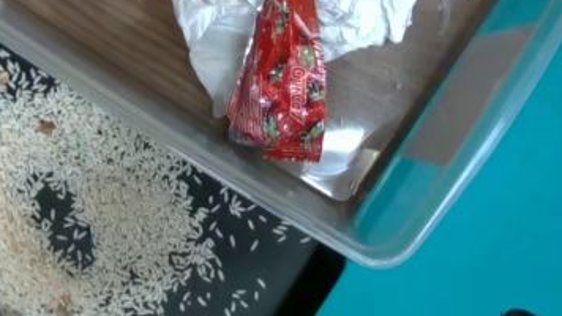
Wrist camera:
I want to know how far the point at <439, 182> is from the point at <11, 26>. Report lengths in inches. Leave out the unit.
8.1

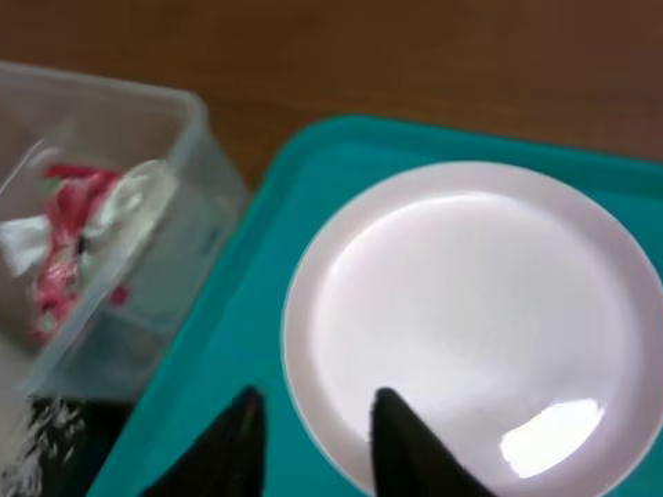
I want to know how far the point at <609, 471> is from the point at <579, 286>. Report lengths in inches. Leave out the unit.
3.4

